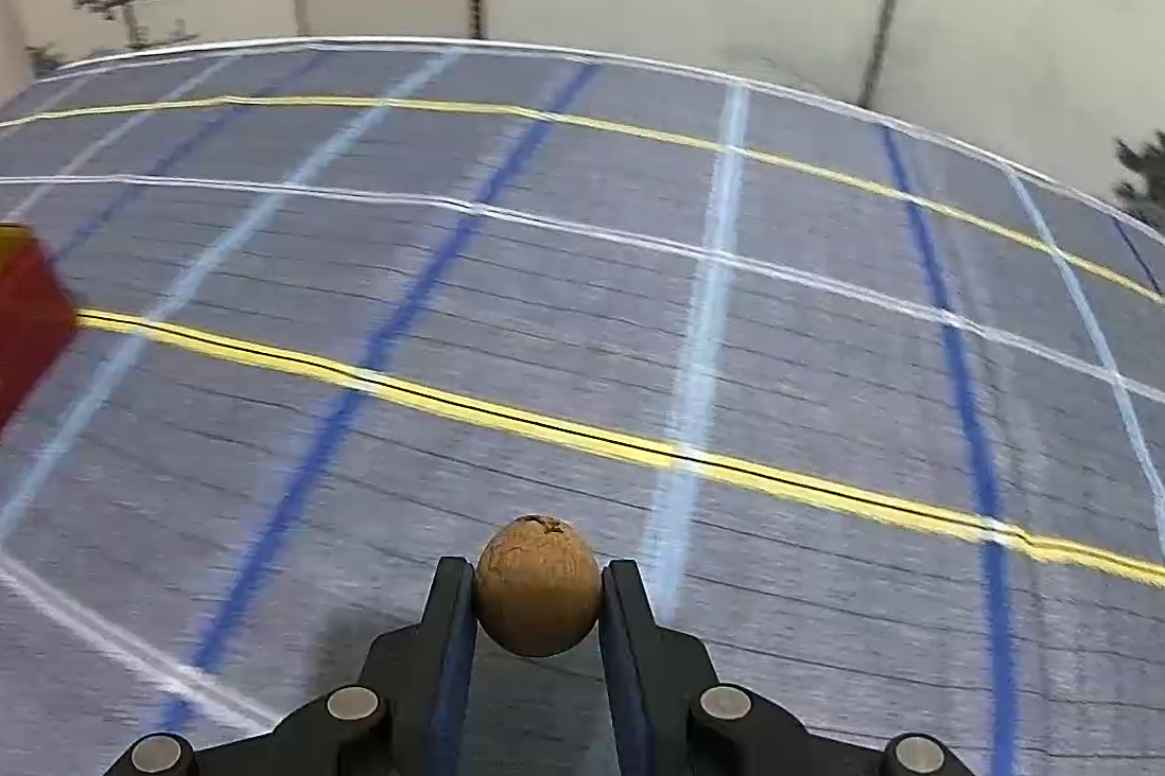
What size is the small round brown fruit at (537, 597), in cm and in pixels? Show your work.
Real span ≈ 2.6 cm
Edge pixels: (537, 515), (537, 656)
Span in the image = 656 - 515 = 141 px
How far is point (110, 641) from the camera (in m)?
0.144
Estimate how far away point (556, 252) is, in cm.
25.4
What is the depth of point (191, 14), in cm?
102.3
